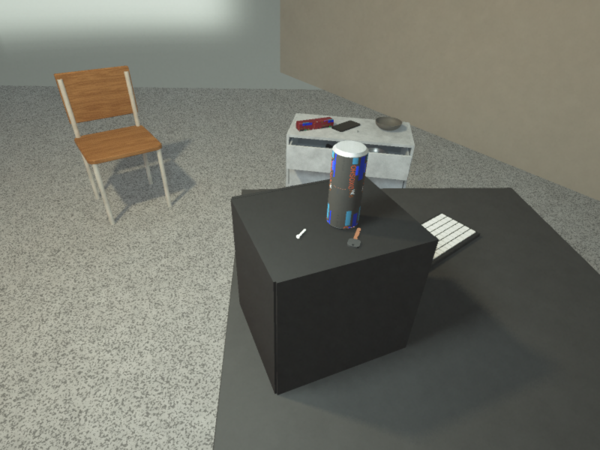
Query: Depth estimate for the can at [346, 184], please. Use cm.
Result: 56.7 cm or so.
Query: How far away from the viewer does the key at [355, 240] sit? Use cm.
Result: Roughly 59.3 cm from the viewpoint.
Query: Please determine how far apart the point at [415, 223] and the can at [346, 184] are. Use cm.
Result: That's roughly 15.7 cm.
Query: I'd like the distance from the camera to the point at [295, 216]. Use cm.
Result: Close to 64.7 cm.
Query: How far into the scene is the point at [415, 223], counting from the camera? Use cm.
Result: Depth: 64.2 cm.
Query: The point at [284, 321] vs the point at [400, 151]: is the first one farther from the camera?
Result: nope
